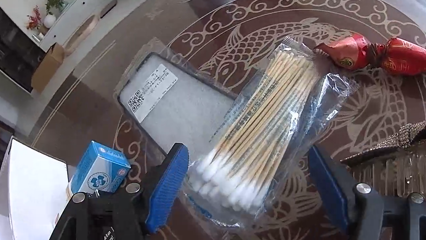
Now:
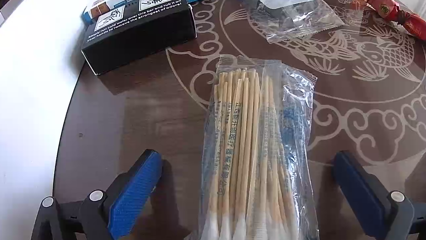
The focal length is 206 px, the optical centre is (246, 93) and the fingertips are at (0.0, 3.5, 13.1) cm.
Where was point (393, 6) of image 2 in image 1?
[357, 51]
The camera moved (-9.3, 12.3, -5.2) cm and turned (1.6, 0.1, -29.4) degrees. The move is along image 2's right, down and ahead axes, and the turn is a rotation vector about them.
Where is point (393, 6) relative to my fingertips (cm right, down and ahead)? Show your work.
Match in image 1: (357, 51)
Lens distortion: too large to triangulate
Depth by eye ≈ 18.7 cm
Right of the camera ≈ 18.0 cm
Down from the camera ≈ -10.7 cm
Offset = (right, down, depth) - fingertips = (18.0, -10.7, 18.7) - (0.0, 3.5, 13.1) = (18.0, -14.2, 5.6) cm
Between the fingers? no
